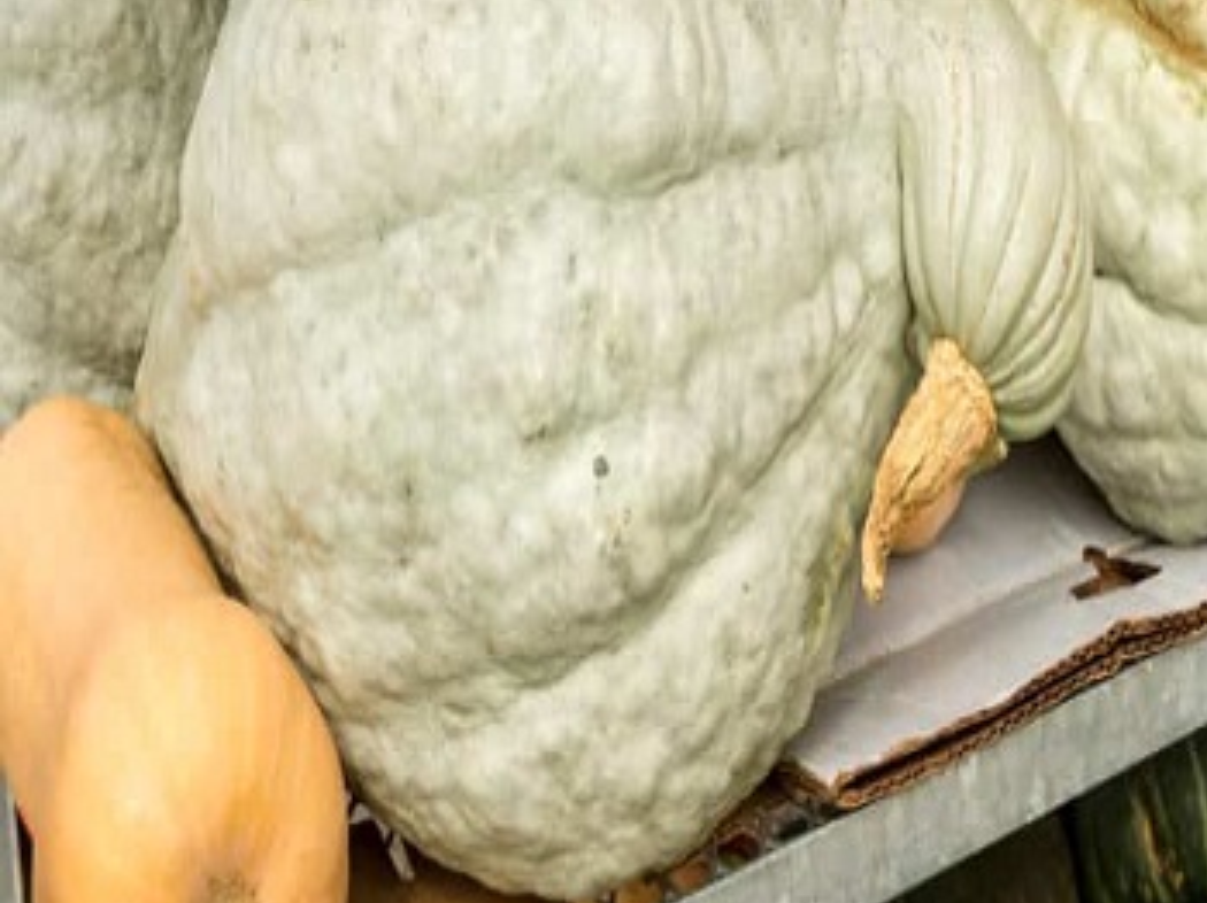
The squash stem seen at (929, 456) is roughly 0.025 m across.
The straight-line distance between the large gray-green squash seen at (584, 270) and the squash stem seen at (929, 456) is 0.121 m.
